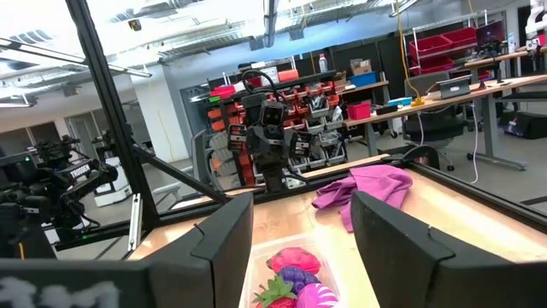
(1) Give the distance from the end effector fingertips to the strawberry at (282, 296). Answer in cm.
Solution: 25.5 cm
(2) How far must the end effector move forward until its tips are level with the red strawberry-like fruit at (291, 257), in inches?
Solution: 8.8 in
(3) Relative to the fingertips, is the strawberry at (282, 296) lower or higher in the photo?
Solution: lower
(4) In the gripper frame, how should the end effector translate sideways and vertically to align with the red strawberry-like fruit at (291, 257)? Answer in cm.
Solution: 1.4 cm to the right; 22.0 cm down
